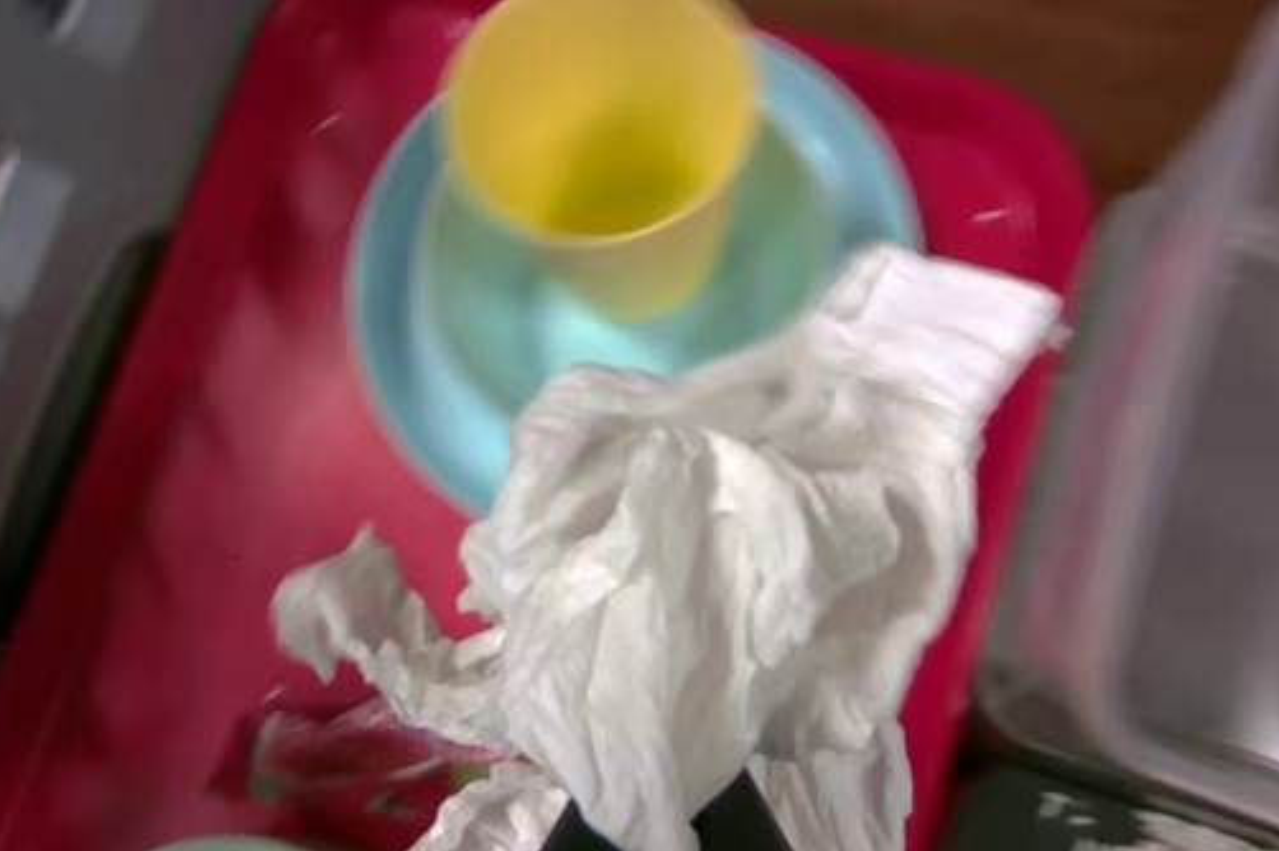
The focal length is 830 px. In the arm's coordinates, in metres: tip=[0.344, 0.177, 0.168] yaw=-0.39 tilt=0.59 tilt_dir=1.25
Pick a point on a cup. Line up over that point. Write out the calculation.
Cup: at (602, 85)
Where the gripper would land: (692, 649)
Offset right in the image ≈ -0.022 m
Offset up in the image ≈ 0.149 m
Image right, in the arm's axes = (cos(yaw), sin(yaw)) = (cos(-0.39), sin(-0.39)) = (0.925, -0.380)
Image up, in the arm's axes = (-sin(yaw), cos(yaw)) = (0.380, 0.925)
Move = offset right × image right + offset up × image up = -0.022 × (0.925, -0.380) + 0.149 × (0.380, 0.925) = (0.036, 0.146) m
Target = tip + move = (0.344, 0.177) + (0.036, 0.146) = (0.380, 0.323) m
Distance to move = √(0.036² + 0.146²) = 0.150 m
Lined up before moving (within 0.02 m)? 0.150 ≥ 0.02, so no
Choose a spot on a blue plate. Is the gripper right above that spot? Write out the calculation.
Blue plate: at (464, 327)
Where the gripper would land: (692, 649)
Offset right in the image ≈ -0.077 m
Offset up in the image ≈ 0.106 m
Image right, in the arm's axes = (cos(yaw), sin(yaw)) = (cos(-0.39), sin(-0.39)) = (0.925, -0.380)
Image up, in the arm's axes = (-sin(yaw), cos(yaw)) = (0.380, 0.925)
Move = offset right × image right + offset up × image up = -0.077 × (0.925, -0.380) + 0.106 × (0.380, 0.925) = (-0.031, 0.127) m
Target = tip + move = (0.344, 0.177) + (-0.031, 0.127) = (0.313, 0.304) m
Distance to move = √((-0.031)² + 0.127²) = 0.131 m
Lined up (within 0.02 m)? 0.131 ≥ 0.02, so no
